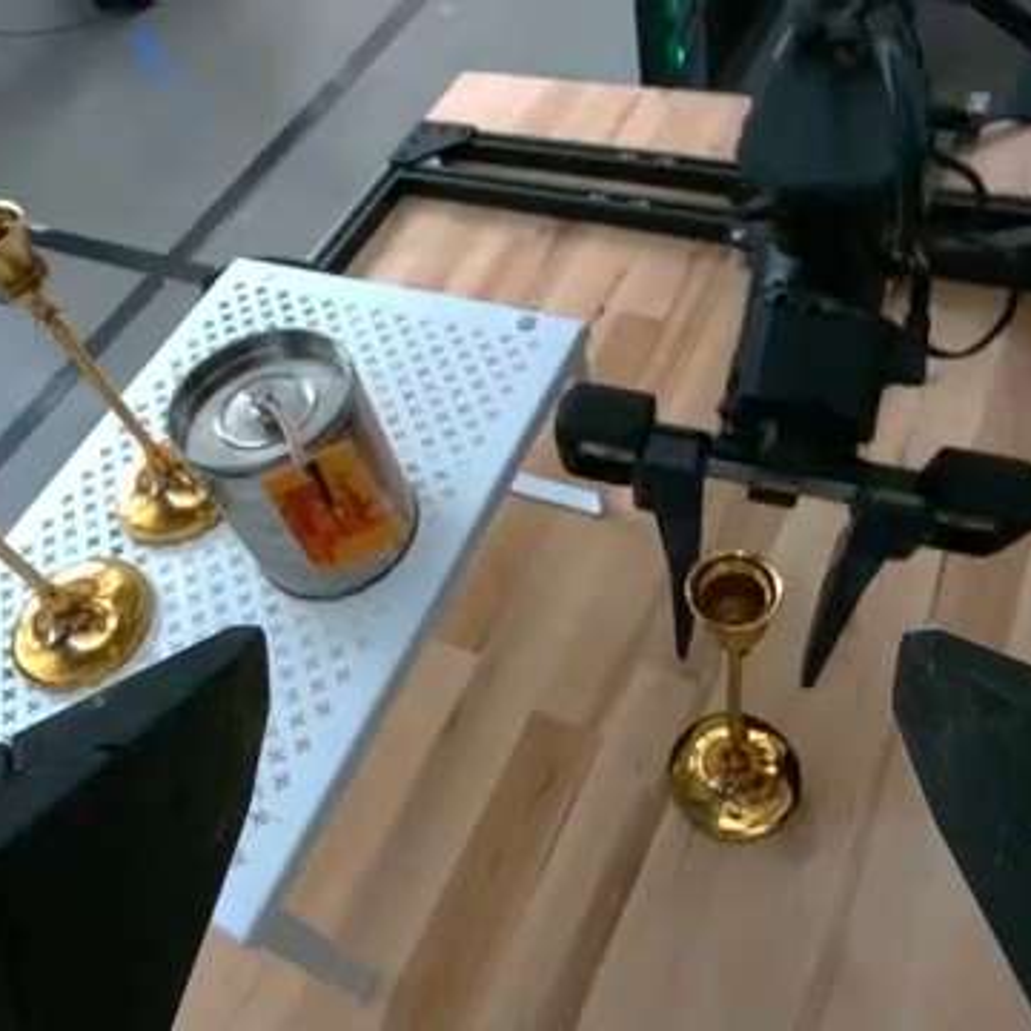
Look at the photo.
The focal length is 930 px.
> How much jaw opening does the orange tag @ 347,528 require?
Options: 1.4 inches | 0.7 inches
1.4 inches
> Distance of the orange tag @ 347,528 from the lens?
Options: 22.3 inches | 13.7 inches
13.7 inches
